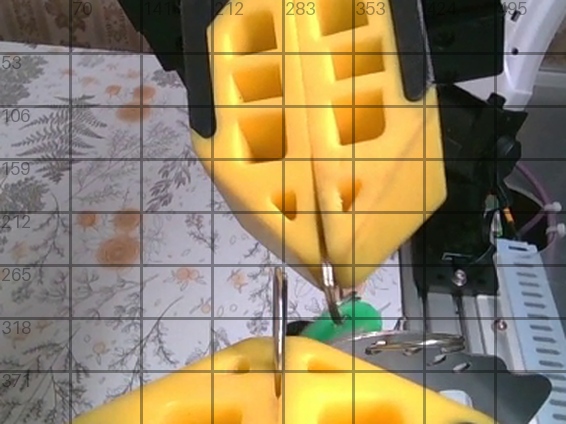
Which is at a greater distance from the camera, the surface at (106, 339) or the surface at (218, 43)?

the surface at (106, 339)

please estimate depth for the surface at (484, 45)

6.3 inches

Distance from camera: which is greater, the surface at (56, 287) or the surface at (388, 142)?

the surface at (56, 287)

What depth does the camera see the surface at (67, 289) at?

19.1 inches

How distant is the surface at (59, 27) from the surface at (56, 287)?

19.6 inches

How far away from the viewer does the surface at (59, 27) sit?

32.1 inches

